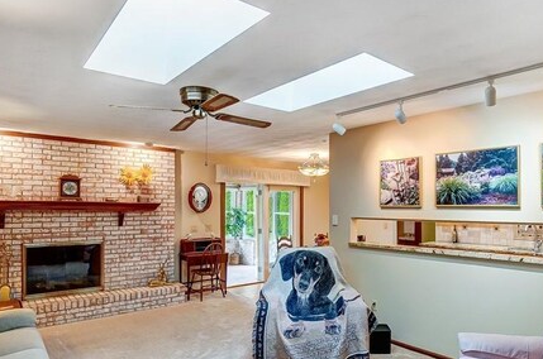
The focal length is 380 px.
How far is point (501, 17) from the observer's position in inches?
69.5

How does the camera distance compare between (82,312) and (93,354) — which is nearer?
(93,354)

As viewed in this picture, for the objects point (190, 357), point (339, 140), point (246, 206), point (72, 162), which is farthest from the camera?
point (246, 206)

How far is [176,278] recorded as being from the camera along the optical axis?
6195 mm

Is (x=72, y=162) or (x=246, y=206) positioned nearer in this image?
(x=72, y=162)

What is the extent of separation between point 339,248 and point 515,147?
2.24 m

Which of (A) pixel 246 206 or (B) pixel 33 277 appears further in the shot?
(A) pixel 246 206

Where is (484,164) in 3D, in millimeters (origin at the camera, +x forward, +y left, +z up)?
(3142, -1887, 129)

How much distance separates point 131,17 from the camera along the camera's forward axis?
249 cm

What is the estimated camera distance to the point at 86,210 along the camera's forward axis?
18.0 ft

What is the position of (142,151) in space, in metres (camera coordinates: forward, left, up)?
(6.02, 1.92, 0.41)

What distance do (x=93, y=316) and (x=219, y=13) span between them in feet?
14.7

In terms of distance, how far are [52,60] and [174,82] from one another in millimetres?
731

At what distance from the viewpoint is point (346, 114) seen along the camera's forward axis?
146 inches

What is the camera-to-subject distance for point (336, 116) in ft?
12.6

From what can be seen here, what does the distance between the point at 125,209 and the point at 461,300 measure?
455 cm

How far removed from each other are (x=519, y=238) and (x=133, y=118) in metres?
4.71

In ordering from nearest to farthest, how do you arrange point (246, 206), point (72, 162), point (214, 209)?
point (72, 162), point (214, 209), point (246, 206)

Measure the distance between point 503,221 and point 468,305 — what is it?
0.82 meters

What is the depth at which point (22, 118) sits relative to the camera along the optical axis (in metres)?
4.28

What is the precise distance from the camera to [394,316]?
3.79m

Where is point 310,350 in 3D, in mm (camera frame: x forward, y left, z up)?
(3007, -332, -1422)

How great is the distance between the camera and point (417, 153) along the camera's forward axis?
3718 millimetres
